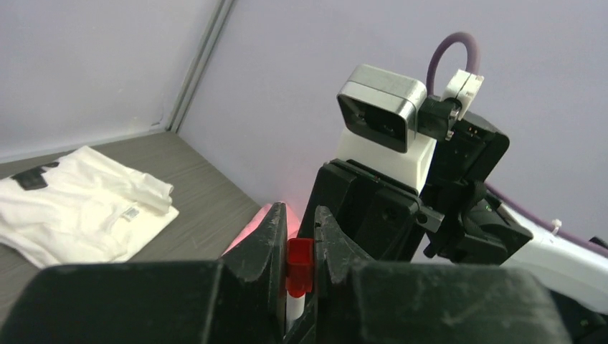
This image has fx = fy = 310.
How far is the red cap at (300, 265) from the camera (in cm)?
13.1
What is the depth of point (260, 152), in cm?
82.5
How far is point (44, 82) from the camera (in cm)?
52.6
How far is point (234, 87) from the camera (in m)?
0.801
